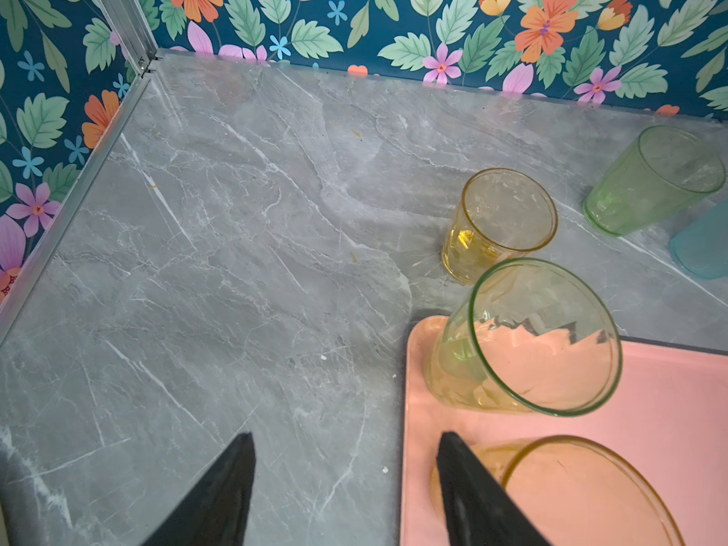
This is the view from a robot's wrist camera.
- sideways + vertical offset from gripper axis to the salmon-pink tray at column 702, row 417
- Right 338 millimetres / down 154 millimetres.
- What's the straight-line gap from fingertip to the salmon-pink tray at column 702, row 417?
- 396 millimetres.
